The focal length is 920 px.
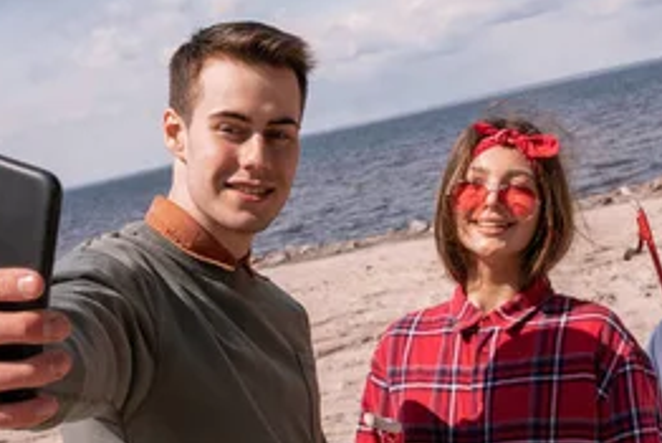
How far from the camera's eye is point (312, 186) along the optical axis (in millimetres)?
50548

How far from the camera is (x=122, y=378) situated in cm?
159

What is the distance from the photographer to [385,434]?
8.11 feet

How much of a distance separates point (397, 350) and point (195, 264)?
3.02 feet

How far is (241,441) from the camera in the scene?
1807 millimetres

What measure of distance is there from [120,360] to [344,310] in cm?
1048

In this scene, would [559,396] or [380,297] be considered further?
[380,297]

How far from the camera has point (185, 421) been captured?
1.74 m

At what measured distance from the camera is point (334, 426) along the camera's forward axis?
771cm

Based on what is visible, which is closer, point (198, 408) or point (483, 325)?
point (198, 408)

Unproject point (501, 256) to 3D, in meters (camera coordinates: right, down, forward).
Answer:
(0.49, 0.10, 2.62)

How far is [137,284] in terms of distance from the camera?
1.76 metres

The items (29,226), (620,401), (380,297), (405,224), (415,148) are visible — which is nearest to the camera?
(29,226)

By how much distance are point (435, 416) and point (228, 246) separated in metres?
0.84

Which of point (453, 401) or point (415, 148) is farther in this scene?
point (415, 148)

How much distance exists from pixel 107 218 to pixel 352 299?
61.5 meters

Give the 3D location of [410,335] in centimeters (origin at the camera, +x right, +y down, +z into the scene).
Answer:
(24, 34, 274)

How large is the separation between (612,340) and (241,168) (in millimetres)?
1113

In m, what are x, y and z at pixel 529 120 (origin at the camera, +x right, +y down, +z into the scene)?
(0.60, -0.31, 2.79)

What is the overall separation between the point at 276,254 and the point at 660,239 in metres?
9.77

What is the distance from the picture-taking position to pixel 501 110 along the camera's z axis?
289 cm

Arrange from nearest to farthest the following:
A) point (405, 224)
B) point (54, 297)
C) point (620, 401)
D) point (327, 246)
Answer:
point (54, 297), point (620, 401), point (327, 246), point (405, 224)

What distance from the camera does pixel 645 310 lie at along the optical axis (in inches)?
342
